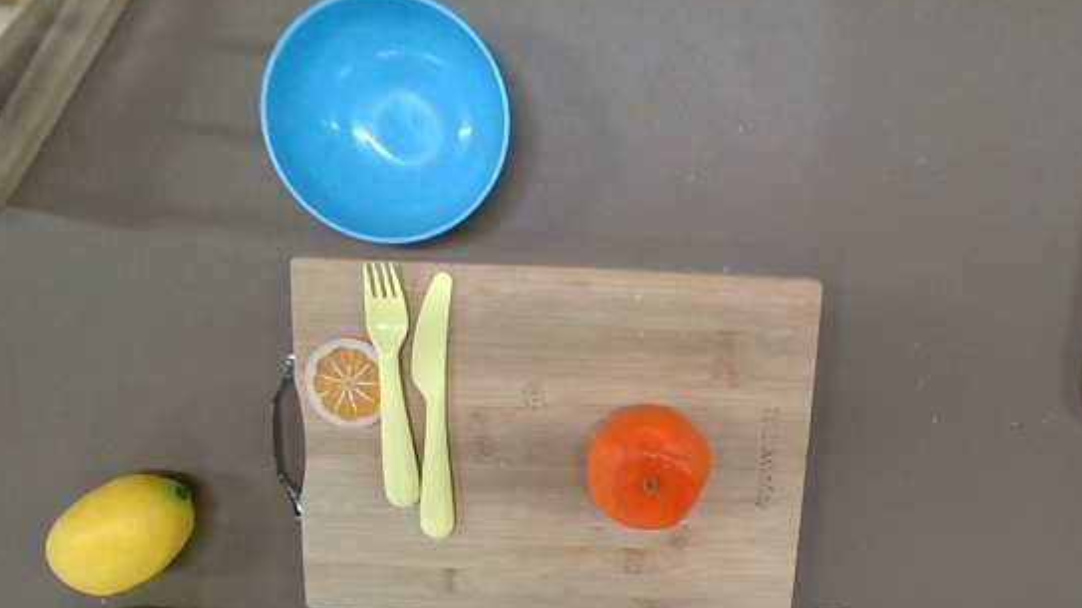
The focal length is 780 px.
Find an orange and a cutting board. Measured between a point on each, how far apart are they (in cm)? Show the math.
Orange: at (648, 455), depth: about 44.3 cm
Cutting board: at (554, 345), depth: about 48.5 cm
Gap in the image plane: about 8.5 cm
Depth gap = 48.5 - 44.3 = 4.2 cm
Distance = sqrt(gap in the image plane^2 + depth gap^2) = sqrt(8.5^2 + 4.2^2) = 9.5 cm
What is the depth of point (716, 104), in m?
0.467
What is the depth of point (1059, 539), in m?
0.532
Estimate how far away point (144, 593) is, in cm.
52.3
